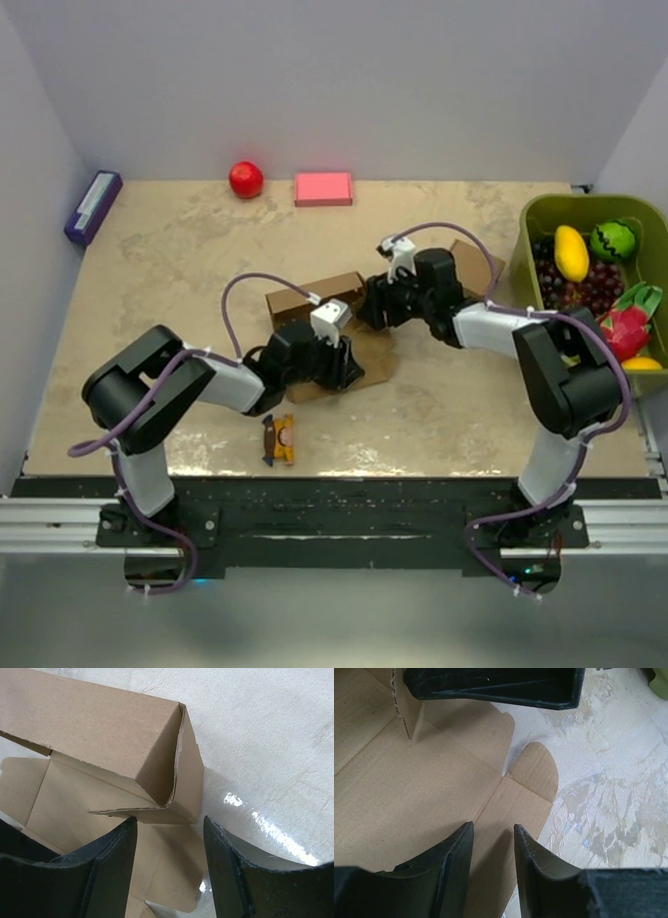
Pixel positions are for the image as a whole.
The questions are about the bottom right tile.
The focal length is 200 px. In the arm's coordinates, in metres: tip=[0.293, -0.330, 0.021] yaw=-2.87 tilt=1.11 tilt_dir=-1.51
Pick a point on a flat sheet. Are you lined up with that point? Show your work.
Flat sheet: at (412, 787)
Spot straight below the gripper: (488, 829)
Error right in the image ≈ -0.056 m
Error up in the image ≈ 0.026 m
Image right, in the arm's axes = (cos(yaw), sin(yaw)) = (cos(-2.87), sin(-2.87)) = (-0.963, -0.268)
Image up, in the arm's axes = (-sin(yaw), cos(yaw)) = (0.268, -0.963)
Move = error right * image right + error up * image up = -0.056 * (-0.963, -0.268) + 0.026 * (0.268, -0.963) = (0.061, -0.010) m
New position = tip + move = (0.293, -0.330) + (0.061, -0.010) = (0.354, -0.340) m
Distance to move = sqrt(0.061^2 + (-0.010)^2) = 0.062 m
Lined up (within 0.02 m)? 0.062 >= 0.02, so no
